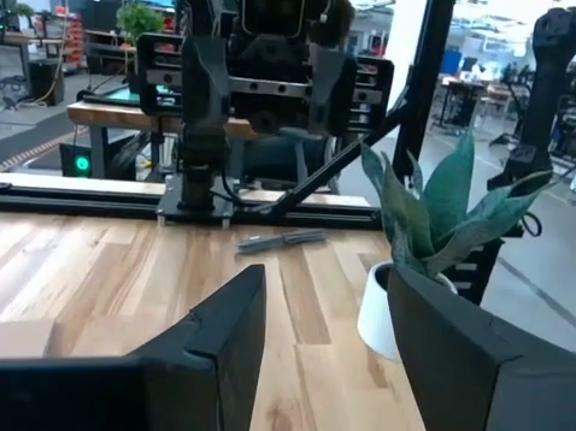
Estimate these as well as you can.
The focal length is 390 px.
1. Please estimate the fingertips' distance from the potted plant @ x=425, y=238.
29.6 cm
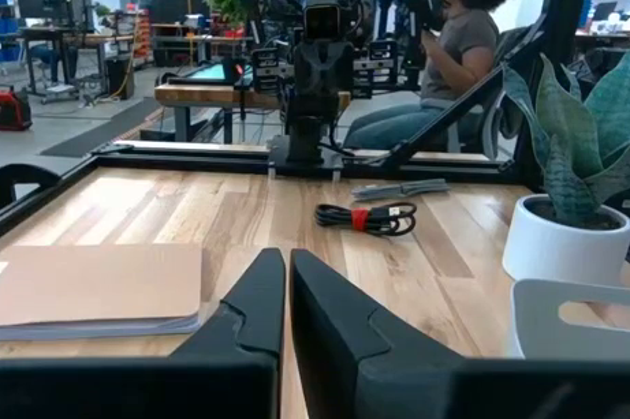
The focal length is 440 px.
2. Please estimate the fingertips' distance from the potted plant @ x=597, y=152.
40.9 cm
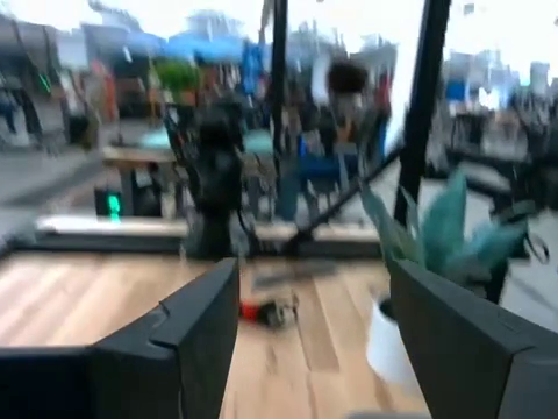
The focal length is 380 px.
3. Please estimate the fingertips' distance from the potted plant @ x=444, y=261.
36.0 cm
